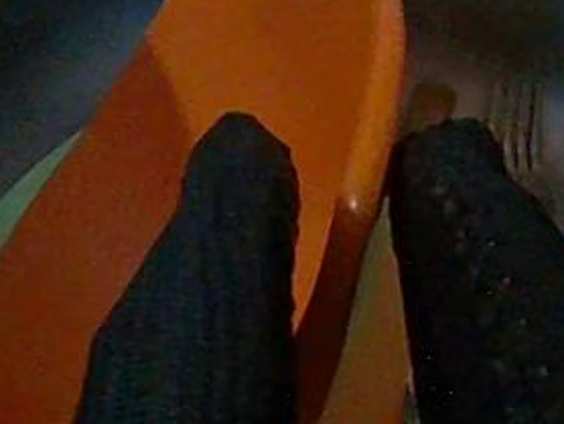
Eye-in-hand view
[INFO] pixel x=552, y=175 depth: 32.9 cm
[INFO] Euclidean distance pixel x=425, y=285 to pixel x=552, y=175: 27.0 cm
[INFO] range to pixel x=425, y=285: 7.8 cm
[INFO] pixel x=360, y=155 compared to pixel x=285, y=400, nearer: Pixel x=285, y=400
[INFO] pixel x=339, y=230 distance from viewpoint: 10.0 cm
